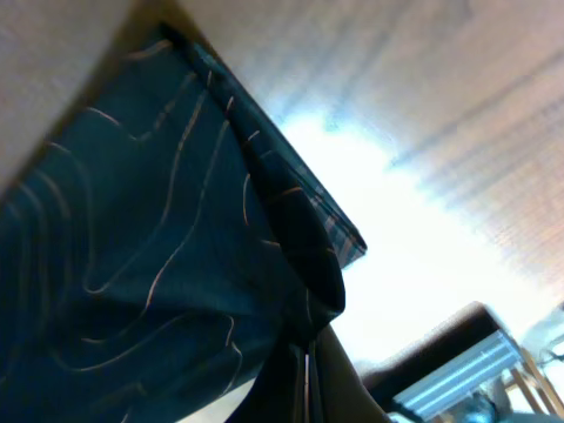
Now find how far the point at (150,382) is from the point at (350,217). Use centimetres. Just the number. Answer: 15.5
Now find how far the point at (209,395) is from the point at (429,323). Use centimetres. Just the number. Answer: 16.5
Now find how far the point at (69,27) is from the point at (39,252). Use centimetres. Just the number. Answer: 10.8
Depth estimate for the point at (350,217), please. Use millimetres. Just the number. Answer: 214
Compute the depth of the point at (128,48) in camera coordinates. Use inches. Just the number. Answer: 5.9
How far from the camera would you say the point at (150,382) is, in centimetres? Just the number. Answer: 23.3
